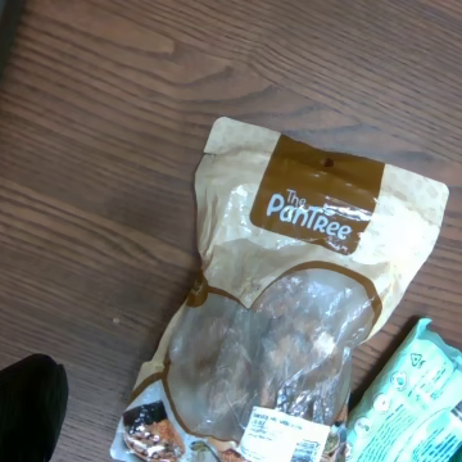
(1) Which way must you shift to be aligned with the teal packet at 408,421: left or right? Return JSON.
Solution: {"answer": "right"}
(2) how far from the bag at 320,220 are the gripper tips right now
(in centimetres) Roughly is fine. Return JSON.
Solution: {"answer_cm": 16}
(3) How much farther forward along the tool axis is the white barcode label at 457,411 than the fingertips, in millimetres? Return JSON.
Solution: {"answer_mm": 122}
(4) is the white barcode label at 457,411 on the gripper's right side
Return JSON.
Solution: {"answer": true}
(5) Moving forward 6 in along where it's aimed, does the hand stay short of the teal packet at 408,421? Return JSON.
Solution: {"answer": false}
